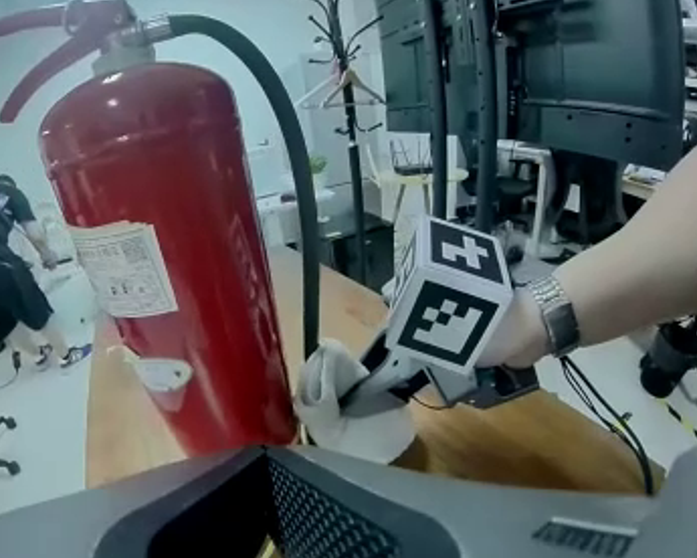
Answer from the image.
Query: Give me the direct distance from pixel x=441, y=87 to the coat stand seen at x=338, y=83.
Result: 564 mm.
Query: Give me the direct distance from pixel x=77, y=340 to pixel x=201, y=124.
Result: 2487 mm.
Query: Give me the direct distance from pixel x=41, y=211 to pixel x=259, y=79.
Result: 2780 mm.
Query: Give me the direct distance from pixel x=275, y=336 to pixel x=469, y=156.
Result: 2979 mm.
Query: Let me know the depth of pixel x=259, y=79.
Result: 173 mm.
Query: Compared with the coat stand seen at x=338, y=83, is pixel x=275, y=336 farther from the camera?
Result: Nope.
